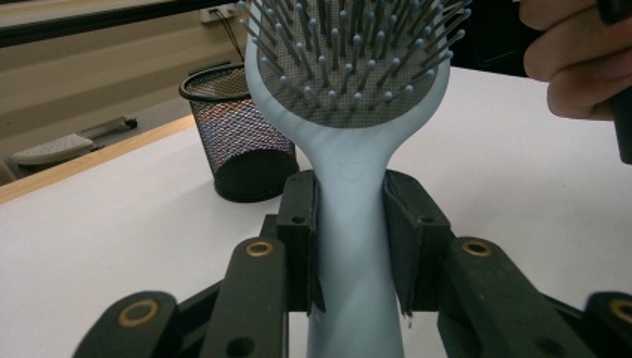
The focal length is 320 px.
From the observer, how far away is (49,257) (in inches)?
9.93

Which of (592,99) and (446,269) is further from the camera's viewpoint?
(592,99)

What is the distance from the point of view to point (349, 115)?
0.087 m

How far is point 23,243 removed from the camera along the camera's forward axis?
268 mm

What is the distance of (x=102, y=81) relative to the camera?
1202mm

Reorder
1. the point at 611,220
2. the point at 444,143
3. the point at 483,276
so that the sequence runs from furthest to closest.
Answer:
the point at 444,143
the point at 611,220
the point at 483,276

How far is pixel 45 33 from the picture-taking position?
31.68 inches

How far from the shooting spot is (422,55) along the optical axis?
3.43 inches

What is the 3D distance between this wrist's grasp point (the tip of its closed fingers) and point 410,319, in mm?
110

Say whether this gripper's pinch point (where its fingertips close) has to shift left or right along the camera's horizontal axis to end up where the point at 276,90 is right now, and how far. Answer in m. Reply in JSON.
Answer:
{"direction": "left", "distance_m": 0.021}

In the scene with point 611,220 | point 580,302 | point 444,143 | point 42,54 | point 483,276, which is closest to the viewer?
point 483,276

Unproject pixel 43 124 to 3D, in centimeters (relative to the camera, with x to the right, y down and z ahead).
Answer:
(-96.4, -19.4, 113.5)

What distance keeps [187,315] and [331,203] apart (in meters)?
0.042

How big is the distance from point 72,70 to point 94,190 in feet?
3.578

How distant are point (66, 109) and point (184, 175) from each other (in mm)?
1158

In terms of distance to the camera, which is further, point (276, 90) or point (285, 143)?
point (285, 143)

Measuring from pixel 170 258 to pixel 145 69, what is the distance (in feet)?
4.263

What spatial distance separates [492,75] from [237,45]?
4.232ft

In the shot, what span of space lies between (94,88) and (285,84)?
141.2 cm

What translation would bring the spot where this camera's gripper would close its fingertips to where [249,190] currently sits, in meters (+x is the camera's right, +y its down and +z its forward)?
(-0.067, 0.002, 0.167)

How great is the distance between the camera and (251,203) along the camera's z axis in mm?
285

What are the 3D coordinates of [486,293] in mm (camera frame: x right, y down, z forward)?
(29, 20, 56)

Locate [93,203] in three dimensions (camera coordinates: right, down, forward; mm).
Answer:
(-214, 23, 308)

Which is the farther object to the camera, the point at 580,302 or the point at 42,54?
the point at 42,54

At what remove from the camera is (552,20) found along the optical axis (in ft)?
0.473

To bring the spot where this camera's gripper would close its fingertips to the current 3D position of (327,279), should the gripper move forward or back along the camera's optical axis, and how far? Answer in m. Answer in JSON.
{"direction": "back", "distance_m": 0.031}

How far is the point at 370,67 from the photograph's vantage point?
83 millimetres
